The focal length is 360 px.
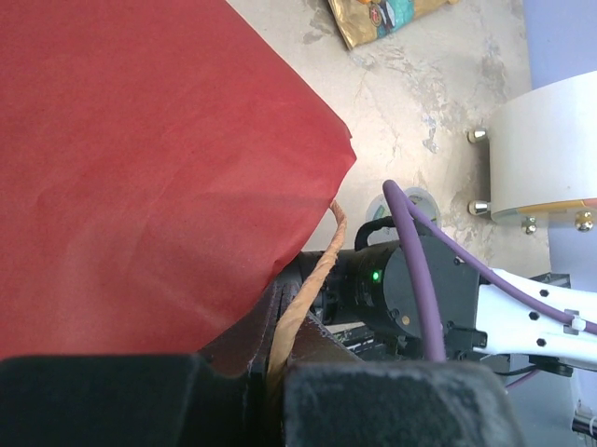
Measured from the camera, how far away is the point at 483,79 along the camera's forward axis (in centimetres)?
66.3

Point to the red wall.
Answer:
[141, 168]

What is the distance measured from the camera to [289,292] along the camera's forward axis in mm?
129

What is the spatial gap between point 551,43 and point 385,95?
51.3 cm

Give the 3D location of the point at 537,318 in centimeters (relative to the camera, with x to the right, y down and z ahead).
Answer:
(16.5, 6.4, 25.2)

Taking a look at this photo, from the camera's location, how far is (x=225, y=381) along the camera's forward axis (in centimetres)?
4.2

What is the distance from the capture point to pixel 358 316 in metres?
0.222

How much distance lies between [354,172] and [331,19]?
0.677 ft

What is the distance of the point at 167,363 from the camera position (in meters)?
0.033

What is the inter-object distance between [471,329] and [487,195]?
0.506 m

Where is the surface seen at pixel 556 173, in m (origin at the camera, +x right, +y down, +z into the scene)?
(0.332, -0.069, 0.470)

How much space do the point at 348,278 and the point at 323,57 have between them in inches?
13.70

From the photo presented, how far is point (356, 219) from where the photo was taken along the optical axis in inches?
18.85

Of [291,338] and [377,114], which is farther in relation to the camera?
[377,114]

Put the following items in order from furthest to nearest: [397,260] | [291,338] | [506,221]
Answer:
[506,221] → [397,260] → [291,338]

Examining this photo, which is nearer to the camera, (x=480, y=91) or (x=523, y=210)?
(x=523, y=210)

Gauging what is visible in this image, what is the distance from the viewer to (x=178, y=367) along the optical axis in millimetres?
34

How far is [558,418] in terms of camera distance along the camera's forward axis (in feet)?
2.317
